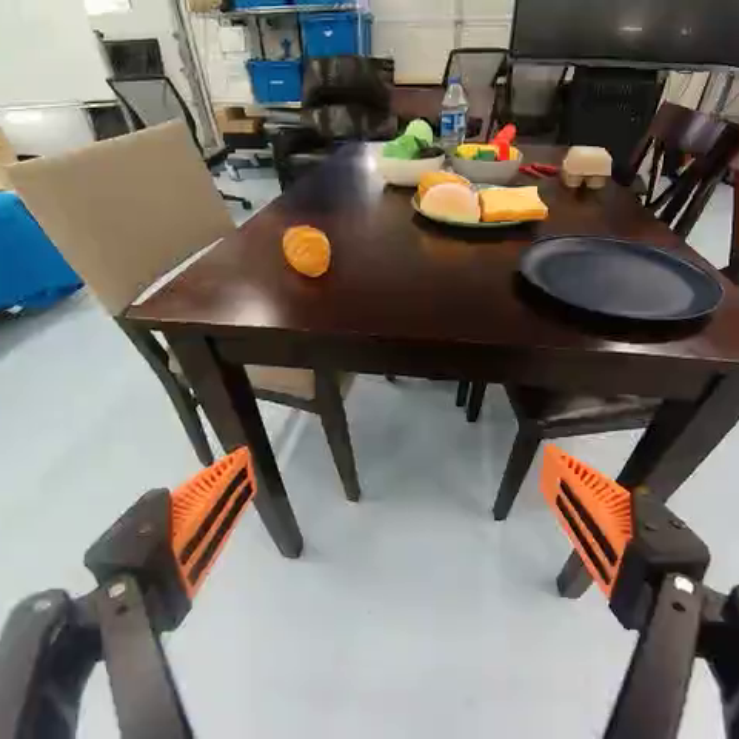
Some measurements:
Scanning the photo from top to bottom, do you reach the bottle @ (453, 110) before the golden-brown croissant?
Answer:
yes
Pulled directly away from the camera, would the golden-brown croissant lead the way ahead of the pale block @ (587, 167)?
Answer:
no
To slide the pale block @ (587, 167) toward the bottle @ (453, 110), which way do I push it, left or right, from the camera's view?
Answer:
left
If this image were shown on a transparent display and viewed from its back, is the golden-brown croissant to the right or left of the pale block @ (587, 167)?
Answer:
right
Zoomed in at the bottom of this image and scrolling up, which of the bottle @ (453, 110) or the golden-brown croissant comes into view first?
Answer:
the golden-brown croissant
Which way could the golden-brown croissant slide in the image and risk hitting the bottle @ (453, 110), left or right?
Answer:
right
